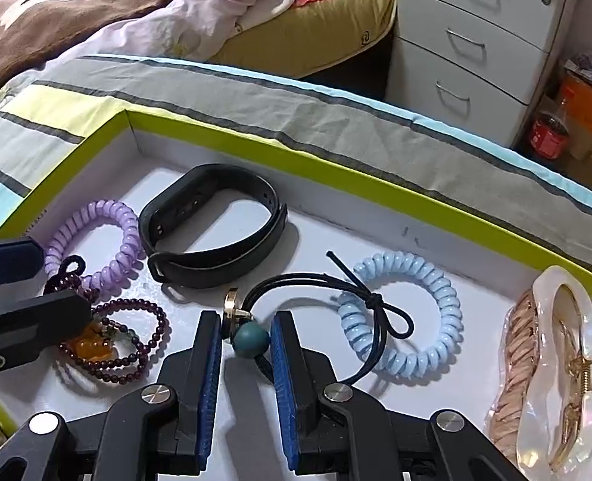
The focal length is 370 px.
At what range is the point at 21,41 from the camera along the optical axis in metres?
0.421

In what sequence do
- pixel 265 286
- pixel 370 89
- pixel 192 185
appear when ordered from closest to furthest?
pixel 265 286
pixel 192 185
pixel 370 89

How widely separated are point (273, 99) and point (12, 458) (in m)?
0.233

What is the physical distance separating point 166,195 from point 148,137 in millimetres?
50

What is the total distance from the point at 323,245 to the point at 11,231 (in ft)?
0.479

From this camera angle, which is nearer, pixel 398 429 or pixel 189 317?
pixel 398 429

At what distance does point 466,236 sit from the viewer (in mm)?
144

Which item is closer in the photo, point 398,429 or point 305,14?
point 398,429

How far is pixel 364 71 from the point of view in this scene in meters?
0.990

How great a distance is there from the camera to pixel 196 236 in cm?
16.5

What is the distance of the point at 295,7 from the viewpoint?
64.1 centimetres

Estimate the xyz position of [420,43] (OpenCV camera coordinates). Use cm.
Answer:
(32.4, -47.6, 77.5)

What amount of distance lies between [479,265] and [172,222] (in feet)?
0.455

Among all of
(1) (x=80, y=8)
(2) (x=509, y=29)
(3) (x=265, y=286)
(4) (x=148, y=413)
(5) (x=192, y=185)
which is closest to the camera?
(4) (x=148, y=413)

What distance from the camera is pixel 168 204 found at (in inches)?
6.05

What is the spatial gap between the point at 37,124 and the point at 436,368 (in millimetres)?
306

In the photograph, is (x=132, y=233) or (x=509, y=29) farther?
(x=509, y=29)

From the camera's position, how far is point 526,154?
82.6 centimetres

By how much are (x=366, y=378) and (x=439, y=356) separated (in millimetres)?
30

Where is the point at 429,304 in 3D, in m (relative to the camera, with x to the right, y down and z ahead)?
(0.058, 0.027, 0.150)

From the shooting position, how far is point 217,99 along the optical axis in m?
0.231

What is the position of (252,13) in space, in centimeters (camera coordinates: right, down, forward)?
(-6.9, -42.5, 59.0)

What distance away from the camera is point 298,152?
0.507ft
